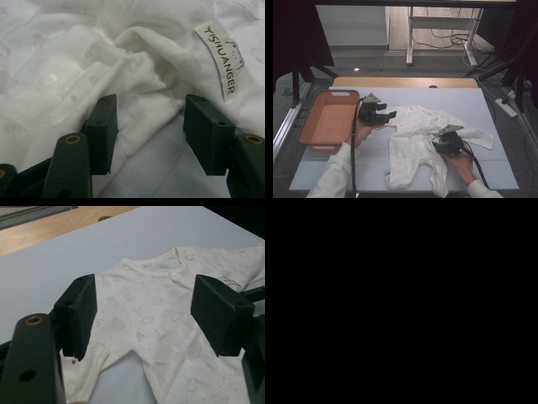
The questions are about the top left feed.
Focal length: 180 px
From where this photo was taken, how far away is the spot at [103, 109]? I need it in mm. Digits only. 80
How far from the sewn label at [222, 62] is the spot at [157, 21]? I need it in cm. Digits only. 3.7
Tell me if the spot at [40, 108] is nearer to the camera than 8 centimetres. no
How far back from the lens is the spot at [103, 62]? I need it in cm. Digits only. 10.6
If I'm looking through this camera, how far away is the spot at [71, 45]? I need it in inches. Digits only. 4.5
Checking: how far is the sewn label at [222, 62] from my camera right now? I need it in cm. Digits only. 7.8
